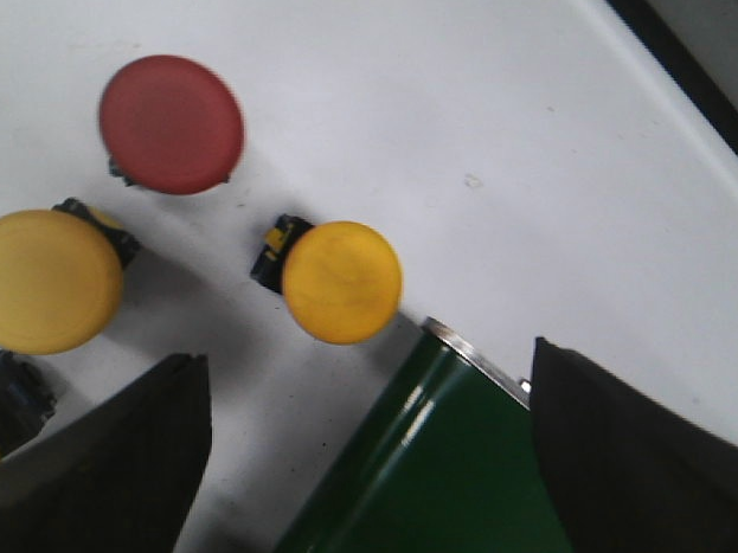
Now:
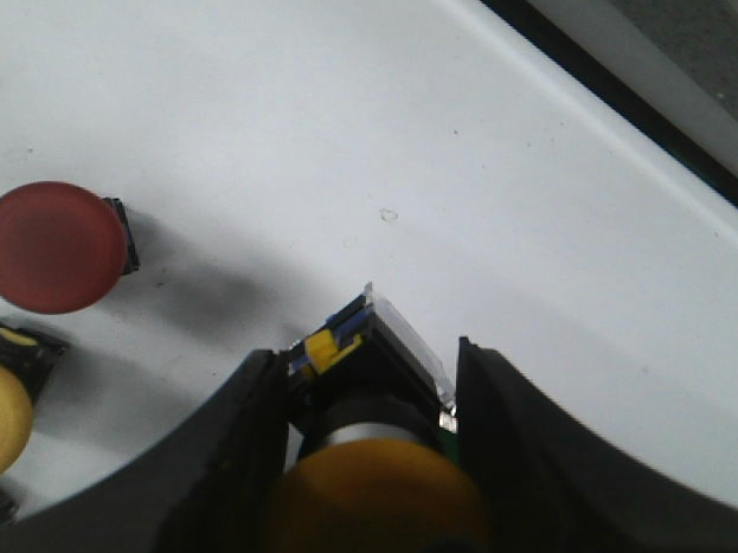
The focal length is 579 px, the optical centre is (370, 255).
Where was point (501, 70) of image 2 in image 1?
[608, 57]
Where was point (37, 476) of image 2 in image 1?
[83, 375]
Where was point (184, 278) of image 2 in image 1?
[264, 204]
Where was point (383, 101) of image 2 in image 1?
[488, 64]
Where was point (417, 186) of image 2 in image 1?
[506, 158]
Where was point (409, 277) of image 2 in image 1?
[481, 249]
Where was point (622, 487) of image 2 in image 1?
on the gripper
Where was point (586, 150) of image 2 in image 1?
[677, 156]
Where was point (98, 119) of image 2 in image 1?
[211, 26]
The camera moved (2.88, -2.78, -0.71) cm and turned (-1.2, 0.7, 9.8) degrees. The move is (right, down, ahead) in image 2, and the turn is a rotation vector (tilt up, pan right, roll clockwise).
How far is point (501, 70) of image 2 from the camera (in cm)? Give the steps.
Same point in image 1: (608, 57)
Lens distortion: small
Without the rotation = (608, 57) rotated by (1.2, -0.7, -9.8) degrees = (563, 7)
Disparity in y = 7 - 70 = -63 px
Pixels from centre = 7 - 255 = -248 px
Depth = (focal length × move down - pixels from centre × move ahead) / disparity = (579 × (-2.78) - (-248) × (-0.71)) / (-63) = (-1609.62 - 176.08) / (-63) = -1785.7 / (-63) = 28.3 cm
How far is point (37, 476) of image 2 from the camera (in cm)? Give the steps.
Same point in image 1: (83, 375)
Lens distortion: small
Without the rotation = (83, 375) rotated by (1.2, -0.7, -9.8) degrees = (99, 411)
Disparity in y = 411 - 476 = -65 px
Pixels from centre = 411 - 255 = 156 px
Depth = (focal length × move down - pixels from centre × move ahead) / disparity = (579 × (-2.78) - 156 × (-0.71)) / (-65) = (-1609.62 - (-110.76)) / (-65) = -1498.86 / (-65) = 23.1 cm
